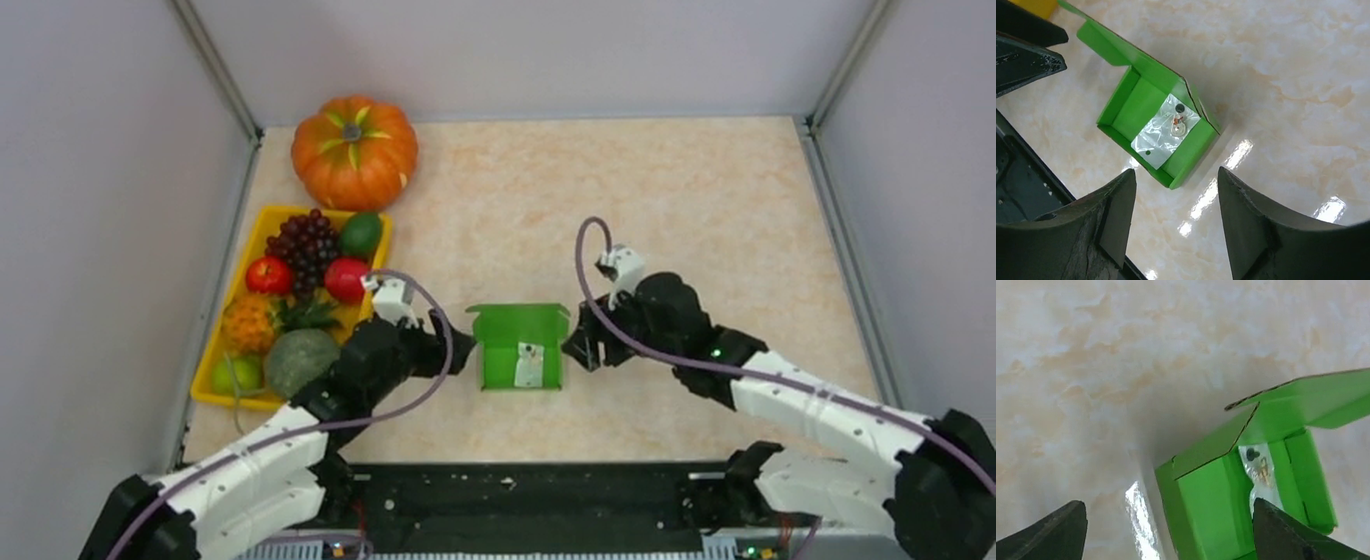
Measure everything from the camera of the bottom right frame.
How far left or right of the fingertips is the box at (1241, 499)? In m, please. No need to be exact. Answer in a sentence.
The horizontal offset in the image from the tool tip to the box at (1241, 499) is 0.05 metres to the right.
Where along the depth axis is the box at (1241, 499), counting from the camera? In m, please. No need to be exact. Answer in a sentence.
From the lens, the box at (1241, 499) is about 0.26 metres away.
